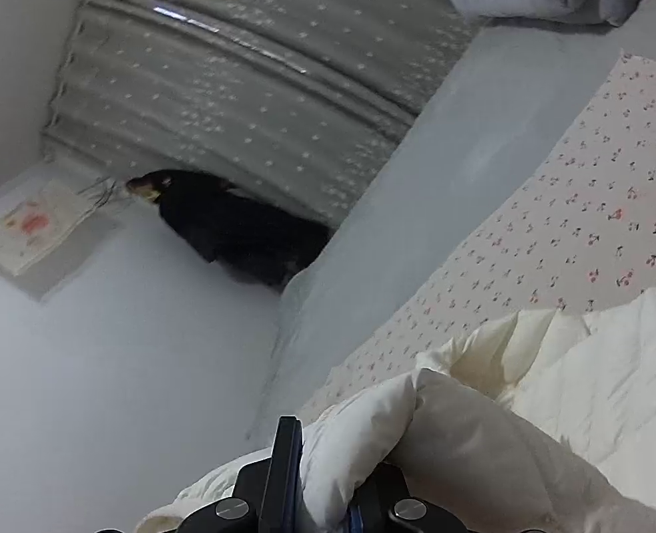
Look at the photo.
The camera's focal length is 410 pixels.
Question: Can you tell how far the jacket seen at (586,409) is from the camera? I need it in meters.
Answer: 0.22m

Question: What depth does the camera see the dark garment seen at (232,228) at? I need it in meters.
Answer: 2.31m

Question: what depth is the spot at pixel (156,50) at
I need it in meters.
Answer: 2.07m

Question: Estimate the distance that separates the dark garment seen at (232,228) and the spot at pixel (518,178). I need it in meters.
Answer: 1.94m

Question: please estimate depth for the spot at pixel (354,194)
I need it in meters.
Answer: 2.41m

